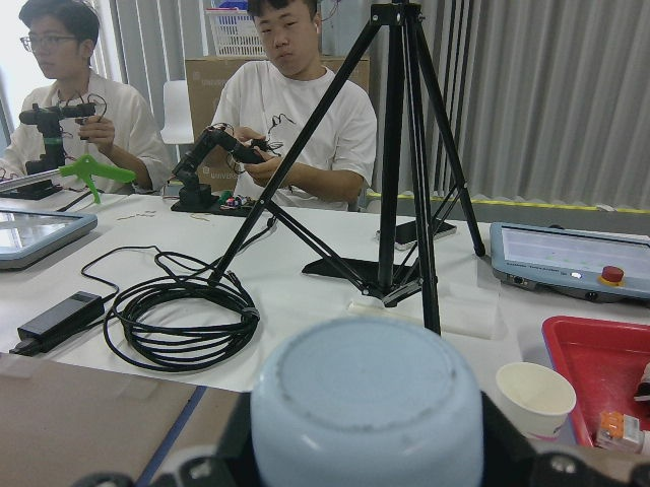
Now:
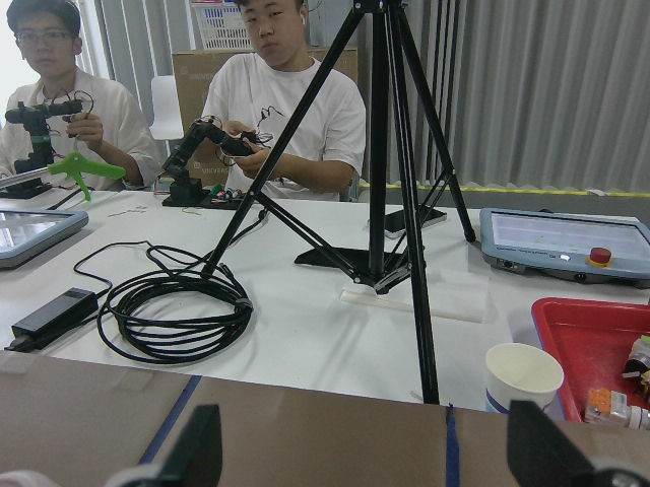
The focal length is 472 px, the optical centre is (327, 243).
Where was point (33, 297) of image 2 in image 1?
[39, 299]
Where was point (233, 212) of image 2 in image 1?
[242, 219]
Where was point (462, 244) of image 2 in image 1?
[471, 258]
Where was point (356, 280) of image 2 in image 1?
[365, 292]
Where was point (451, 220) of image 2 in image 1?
[460, 233]
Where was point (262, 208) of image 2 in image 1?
[271, 216]
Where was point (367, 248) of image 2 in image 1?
[376, 259]
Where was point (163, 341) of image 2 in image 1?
[168, 348]
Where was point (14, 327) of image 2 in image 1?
[20, 329]
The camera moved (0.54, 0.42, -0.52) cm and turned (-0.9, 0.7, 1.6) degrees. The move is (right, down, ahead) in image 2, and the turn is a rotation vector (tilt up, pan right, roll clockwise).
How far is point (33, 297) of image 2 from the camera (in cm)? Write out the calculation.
Match in image 1: (39, 299)
Lens distortion: small
Without the rotation = (39, 299) rotated by (0.9, -0.7, -1.6) degrees = (33, 300)
Disparity in y = 300 - 297 = 3 px, too small to triangulate
Estimated depth ≈ 74.9 cm
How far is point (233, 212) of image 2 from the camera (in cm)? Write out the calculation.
Match in image 1: (242, 219)
Lens distortion: small
Without the rotation = (242, 219) rotated by (0.9, -0.7, -1.6) degrees = (235, 214)
Disparity in x = 235 - 233 = 2 px, too small to triangulate
Estimated depth ≈ 105.8 cm
